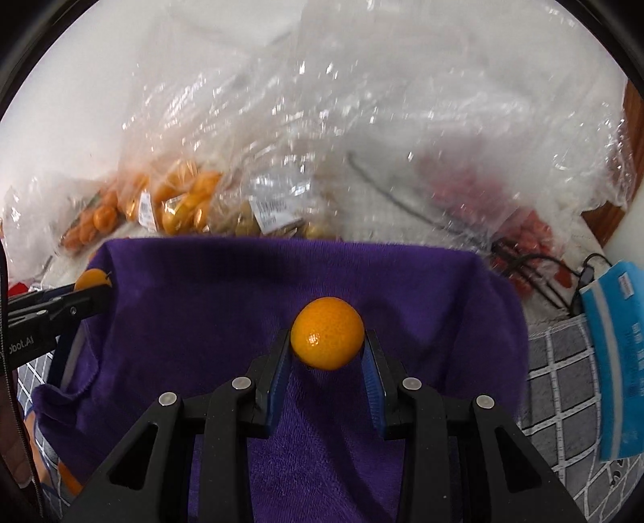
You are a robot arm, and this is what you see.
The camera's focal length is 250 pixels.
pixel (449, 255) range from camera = 136mm.
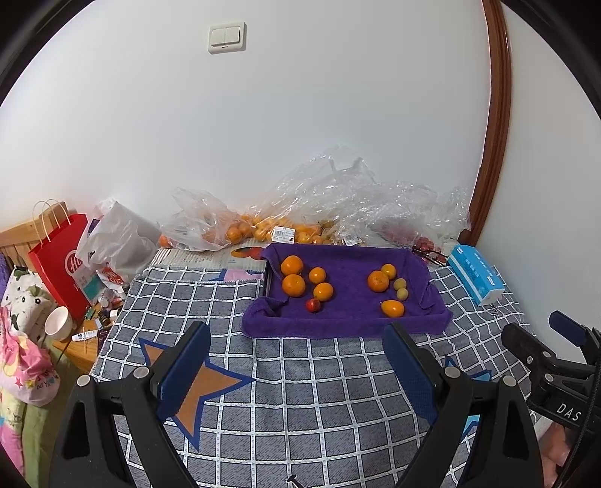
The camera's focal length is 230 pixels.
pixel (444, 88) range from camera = 404mm.
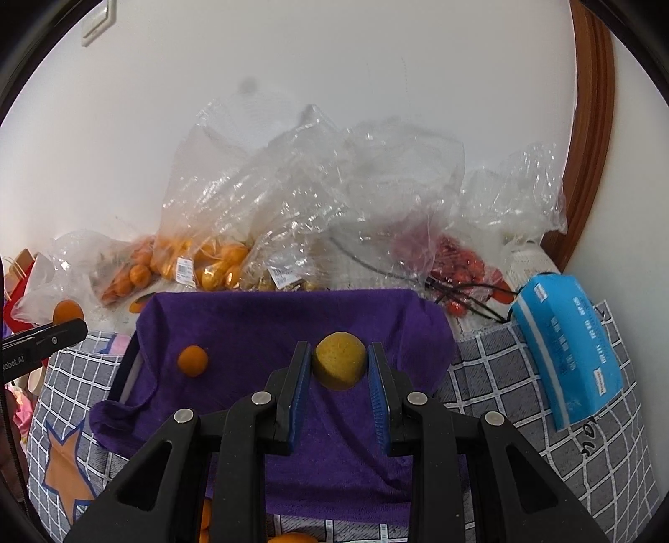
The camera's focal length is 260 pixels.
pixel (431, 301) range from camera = 250mm.
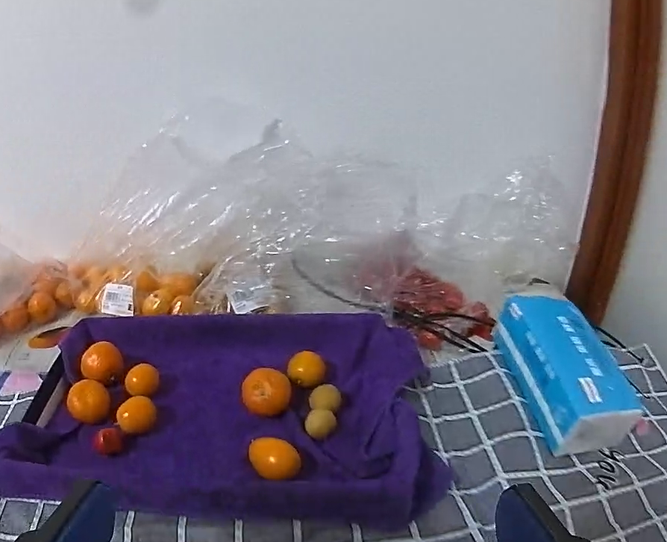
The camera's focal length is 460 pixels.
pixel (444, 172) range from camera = 577mm.
